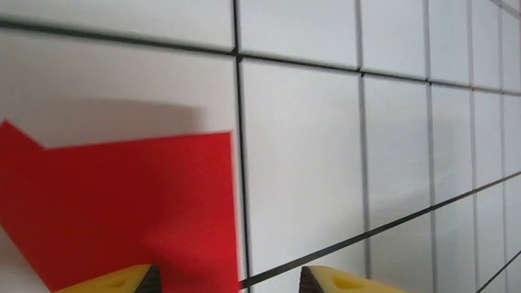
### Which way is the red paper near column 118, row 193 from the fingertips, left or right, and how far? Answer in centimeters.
Probably 3.3 cm left.

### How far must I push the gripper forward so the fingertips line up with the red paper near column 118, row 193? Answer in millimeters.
Approx. 21 mm.

